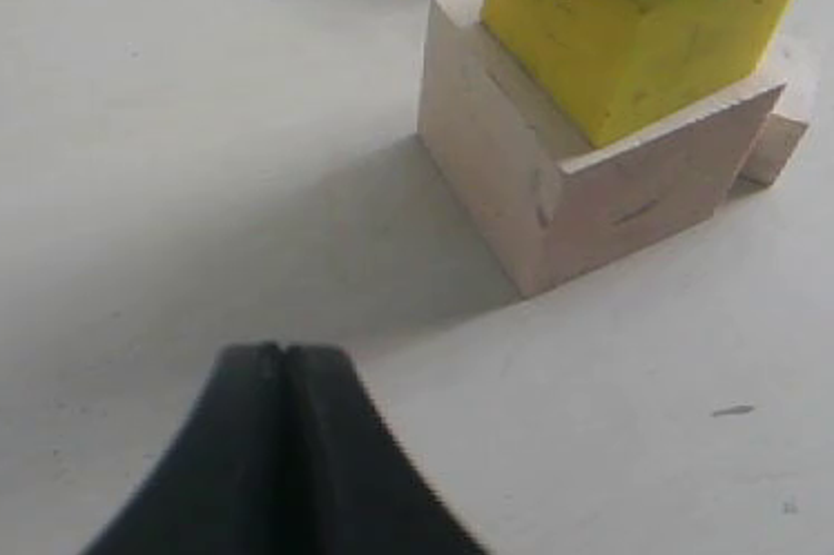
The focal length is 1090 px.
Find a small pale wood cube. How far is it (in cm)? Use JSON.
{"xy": [560, 206], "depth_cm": 33.3}
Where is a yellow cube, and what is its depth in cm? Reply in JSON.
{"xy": [679, 18], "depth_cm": 28.3}
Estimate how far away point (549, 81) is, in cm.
32.8
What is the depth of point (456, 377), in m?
0.366
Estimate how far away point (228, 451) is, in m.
0.091
